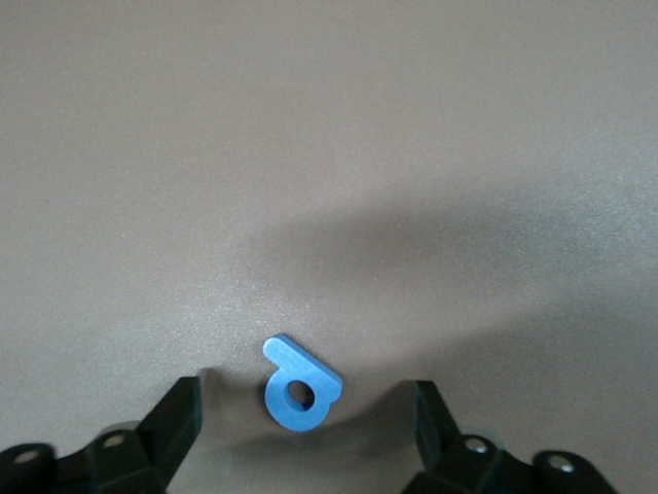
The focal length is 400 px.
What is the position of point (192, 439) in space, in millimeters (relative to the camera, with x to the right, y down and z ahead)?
(-51, 69, 146)

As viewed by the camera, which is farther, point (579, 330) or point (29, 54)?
point (29, 54)

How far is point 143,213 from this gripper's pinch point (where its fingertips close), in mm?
104

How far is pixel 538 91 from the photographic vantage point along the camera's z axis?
15.9 cm

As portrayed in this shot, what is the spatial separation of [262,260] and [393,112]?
0.08m

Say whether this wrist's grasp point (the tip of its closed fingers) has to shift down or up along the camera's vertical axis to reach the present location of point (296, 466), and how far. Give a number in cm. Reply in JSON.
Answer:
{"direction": "down", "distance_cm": 2.0}

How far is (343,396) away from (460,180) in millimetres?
96

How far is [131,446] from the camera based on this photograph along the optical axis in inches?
4.12

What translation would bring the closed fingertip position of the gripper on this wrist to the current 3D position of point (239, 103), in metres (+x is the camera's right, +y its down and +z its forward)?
(-0.029, -0.124, 0.002)

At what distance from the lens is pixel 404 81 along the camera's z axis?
0.16 metres

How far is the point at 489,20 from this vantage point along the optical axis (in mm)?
163

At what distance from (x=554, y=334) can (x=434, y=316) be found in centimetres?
4.5

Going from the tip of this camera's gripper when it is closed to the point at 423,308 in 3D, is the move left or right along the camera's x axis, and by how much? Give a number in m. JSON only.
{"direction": "right", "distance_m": 0.045}

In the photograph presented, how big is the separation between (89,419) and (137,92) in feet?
0.45

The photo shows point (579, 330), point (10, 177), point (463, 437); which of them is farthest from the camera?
point (10, 177)

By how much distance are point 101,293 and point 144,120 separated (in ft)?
0.25

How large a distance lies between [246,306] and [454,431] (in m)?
0.09

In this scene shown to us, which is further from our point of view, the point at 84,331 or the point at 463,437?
the point at 84,331

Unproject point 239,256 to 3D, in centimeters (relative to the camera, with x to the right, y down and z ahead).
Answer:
(-3.8, 0.2, 16.1)

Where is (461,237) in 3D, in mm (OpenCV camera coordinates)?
(50, -6, 156)

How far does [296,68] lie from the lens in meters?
0.17

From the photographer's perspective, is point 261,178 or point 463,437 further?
point 261,178

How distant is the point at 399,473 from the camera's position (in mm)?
149

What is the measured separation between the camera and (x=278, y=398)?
0.15 meters

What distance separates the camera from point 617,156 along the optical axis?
0.15m

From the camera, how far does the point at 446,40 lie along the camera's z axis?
16.3cm

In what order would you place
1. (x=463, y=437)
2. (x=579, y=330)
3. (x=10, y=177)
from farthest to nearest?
(x=10, y=177), (x=579, y=330), (x=463, y=437)
